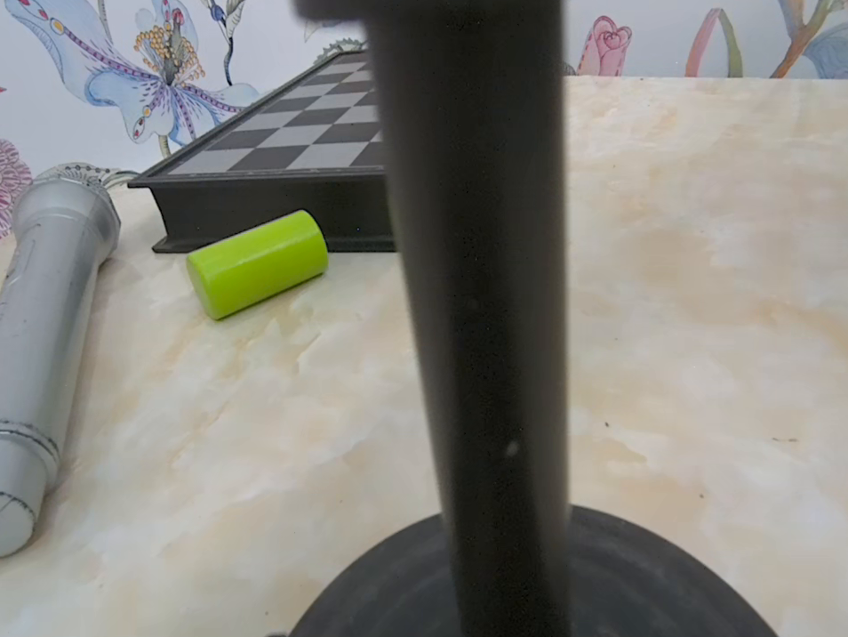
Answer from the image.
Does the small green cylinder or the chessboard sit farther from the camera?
chessboard
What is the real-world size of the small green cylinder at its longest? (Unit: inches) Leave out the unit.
2.4
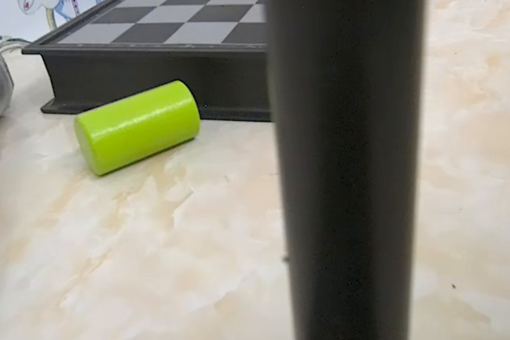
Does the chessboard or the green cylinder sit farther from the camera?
chessboard
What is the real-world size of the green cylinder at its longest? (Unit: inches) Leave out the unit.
2.4
